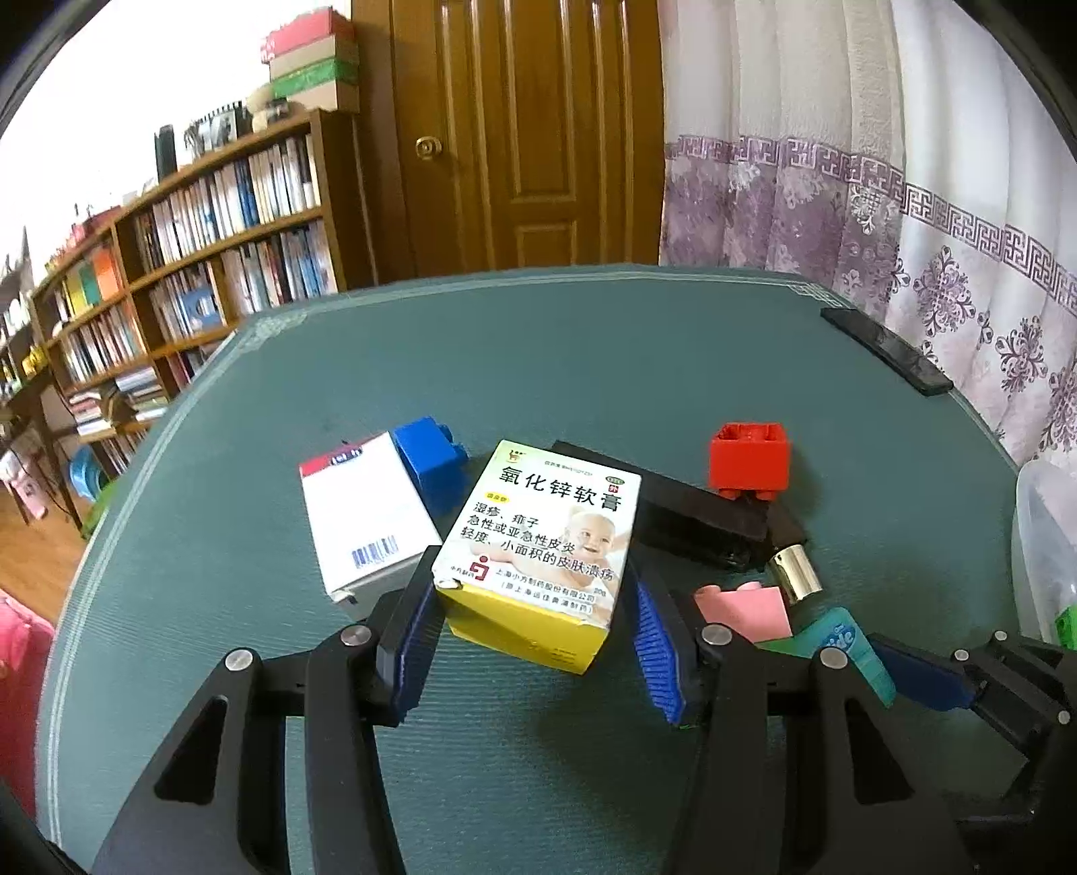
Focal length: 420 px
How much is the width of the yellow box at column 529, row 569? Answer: 45 mm
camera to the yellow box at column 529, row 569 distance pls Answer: 98 mm
